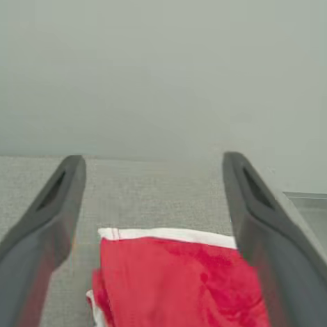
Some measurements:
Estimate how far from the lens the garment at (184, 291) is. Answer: approximately 292 millimeters
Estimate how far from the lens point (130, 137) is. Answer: approximately 722 millimeters
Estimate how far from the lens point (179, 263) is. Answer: approximately 310 millimeters
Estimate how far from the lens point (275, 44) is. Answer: approximately 631 millimeters
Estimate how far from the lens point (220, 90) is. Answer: approximately 678 millimeters
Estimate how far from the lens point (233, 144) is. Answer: approximately 782 millimeters
